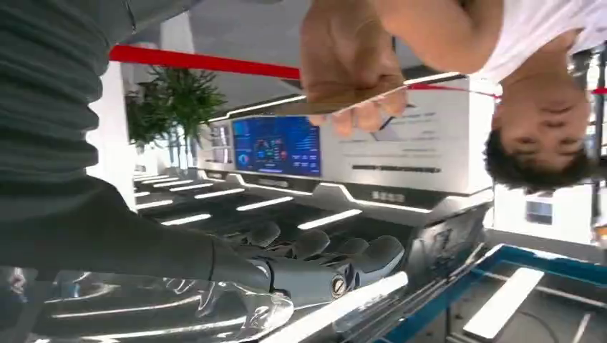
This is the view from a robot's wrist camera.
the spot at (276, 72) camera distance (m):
1.25
